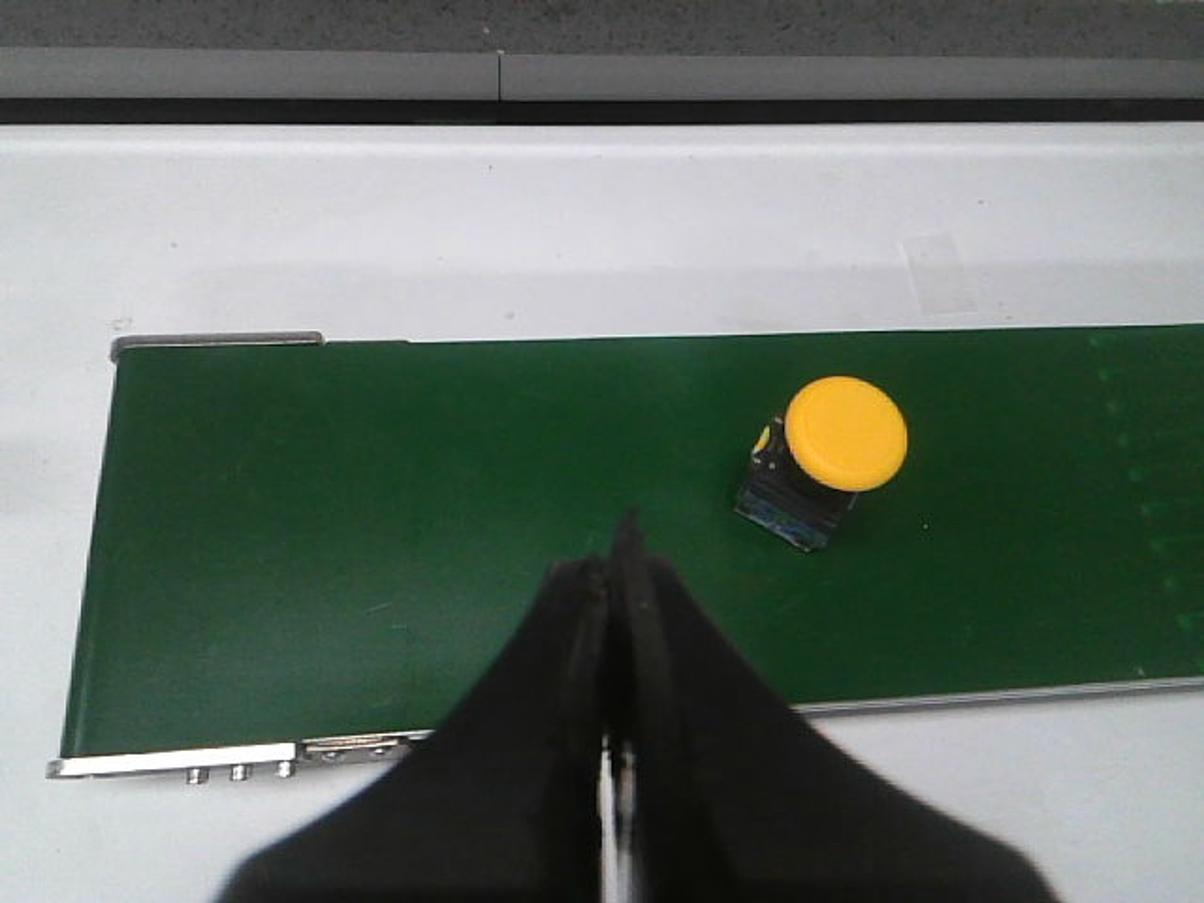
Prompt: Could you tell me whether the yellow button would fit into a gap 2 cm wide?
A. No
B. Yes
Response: A. No

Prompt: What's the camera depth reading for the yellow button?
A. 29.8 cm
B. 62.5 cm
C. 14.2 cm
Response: A. 29.8 cm

